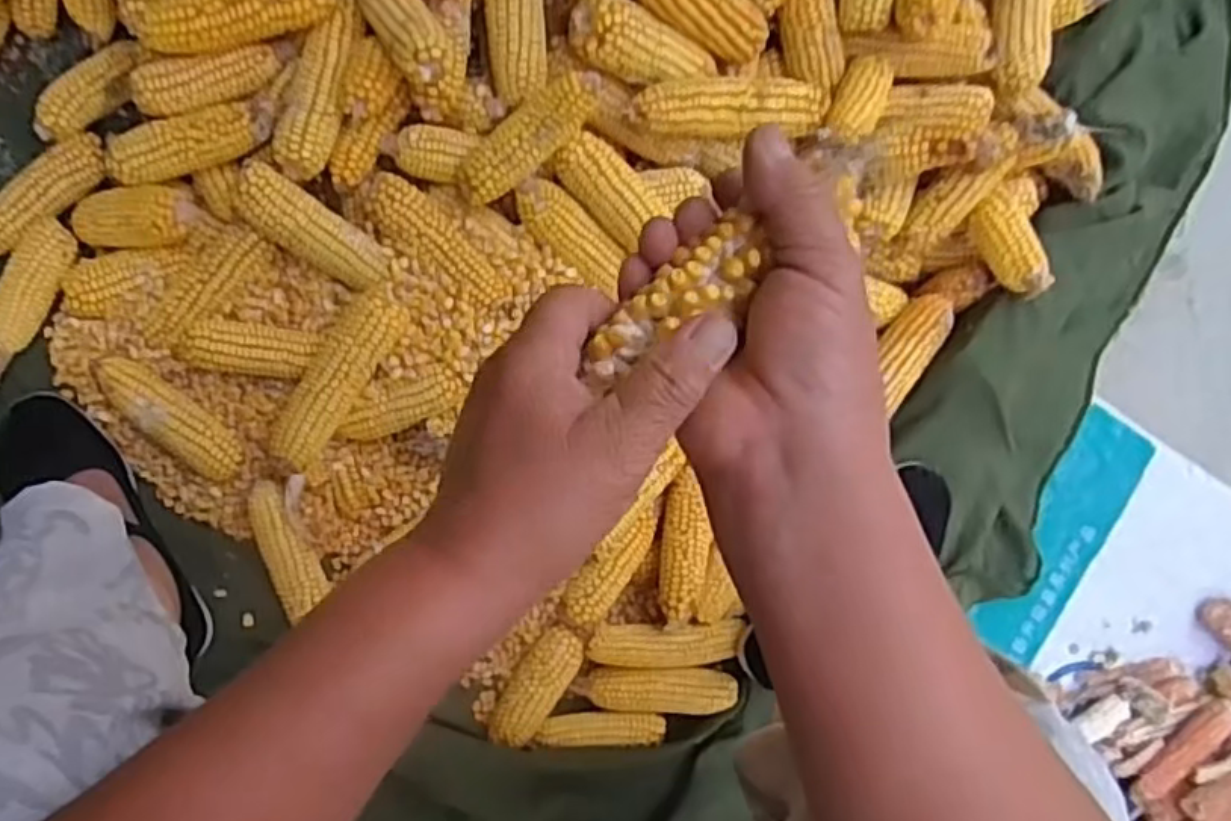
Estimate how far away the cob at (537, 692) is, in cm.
80.4
